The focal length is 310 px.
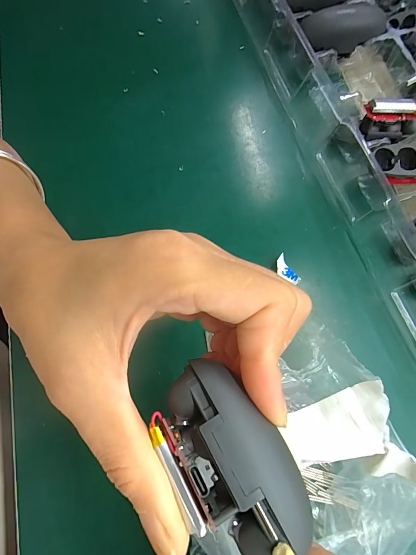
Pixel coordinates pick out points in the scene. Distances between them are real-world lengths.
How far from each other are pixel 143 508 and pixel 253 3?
0.360 meters

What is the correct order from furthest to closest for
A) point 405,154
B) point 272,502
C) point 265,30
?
point 265,30, point 405,154, point 272,502

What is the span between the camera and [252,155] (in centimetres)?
25.2

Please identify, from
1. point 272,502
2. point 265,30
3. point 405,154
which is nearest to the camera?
point 272,502

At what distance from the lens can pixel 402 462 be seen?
156mm

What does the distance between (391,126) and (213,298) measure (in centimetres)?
22.7

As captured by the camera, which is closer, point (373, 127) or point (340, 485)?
point (340, 485)

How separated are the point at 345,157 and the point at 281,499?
0.776 feet

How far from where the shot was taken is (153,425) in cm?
10.5

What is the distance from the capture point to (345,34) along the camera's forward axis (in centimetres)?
24.4

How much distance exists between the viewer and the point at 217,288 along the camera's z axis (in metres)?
0.100

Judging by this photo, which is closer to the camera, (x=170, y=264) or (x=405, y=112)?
(x=170, y=264)

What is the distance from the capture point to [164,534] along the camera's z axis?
94mm

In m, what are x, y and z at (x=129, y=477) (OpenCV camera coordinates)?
(-0.024, 0.061, 0.096)

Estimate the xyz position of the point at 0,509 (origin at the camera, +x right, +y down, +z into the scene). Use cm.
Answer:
(-17.7, 19.7, 26.1)

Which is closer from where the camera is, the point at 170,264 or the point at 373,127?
the point at 170,264

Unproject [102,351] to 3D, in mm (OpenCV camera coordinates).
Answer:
(-36, 25, 105)

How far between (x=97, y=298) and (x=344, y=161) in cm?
22.5

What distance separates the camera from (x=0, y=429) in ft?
0.932

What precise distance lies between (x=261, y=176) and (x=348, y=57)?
0.419 feet

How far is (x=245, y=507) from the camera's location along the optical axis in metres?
0.092

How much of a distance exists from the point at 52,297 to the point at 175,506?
79mm

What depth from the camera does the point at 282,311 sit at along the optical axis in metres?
0.100
